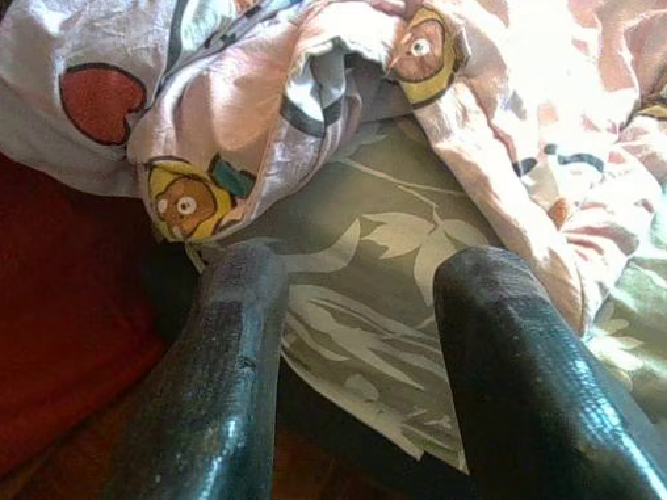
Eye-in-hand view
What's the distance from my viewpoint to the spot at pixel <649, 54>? About 16.6 inches.
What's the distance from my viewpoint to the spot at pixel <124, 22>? About 14.7 inches.
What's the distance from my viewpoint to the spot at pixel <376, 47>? About 13.8 inches.
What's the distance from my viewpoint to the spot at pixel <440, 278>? About 4.0 inches.
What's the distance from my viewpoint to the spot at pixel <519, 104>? About 14.4 inches.
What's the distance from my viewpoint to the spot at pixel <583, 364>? About 2.5 inches.
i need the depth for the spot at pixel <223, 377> About 2.4 inches.
